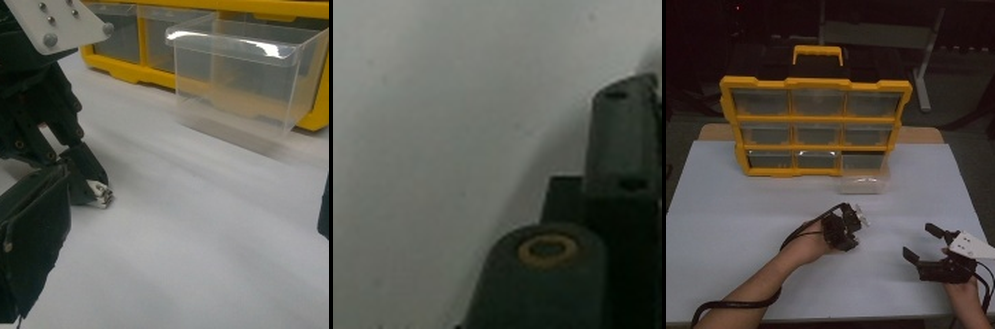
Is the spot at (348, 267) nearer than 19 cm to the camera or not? yes
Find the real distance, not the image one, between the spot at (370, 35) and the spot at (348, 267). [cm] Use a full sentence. The distance from the spot at (370, 35) to the spot at (348, 267) is 3.6 cm.
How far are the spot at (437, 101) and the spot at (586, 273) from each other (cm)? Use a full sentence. The distance separating the spot at (437, 101) and the spot at (586, 273) is roughly 5.5 cm.
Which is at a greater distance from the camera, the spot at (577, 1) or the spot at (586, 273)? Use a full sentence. Between the spot at (586, 273) and the spot at (577, 1), the one that lies farther from the camera is the spot at (577, 1).
